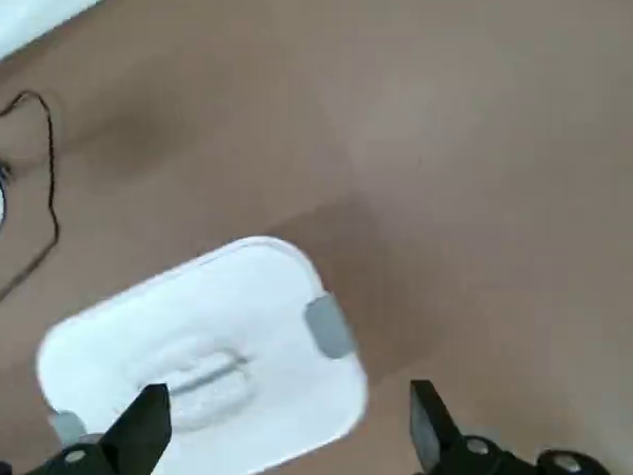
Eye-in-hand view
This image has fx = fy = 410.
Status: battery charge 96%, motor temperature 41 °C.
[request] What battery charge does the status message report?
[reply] 96%
[request] Find the distance between point (x=32, y=105) and the camera.
[reply] That's 560 mm.
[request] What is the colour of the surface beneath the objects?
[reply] Brown
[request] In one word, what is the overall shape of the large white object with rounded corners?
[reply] Rectangular
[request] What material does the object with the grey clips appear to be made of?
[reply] Plastic
[request] Which sits further from the lens, the lid at (x=204, y=367) or point (x=392, y=360)?
[reply] Point (x=392, y=360) is further.
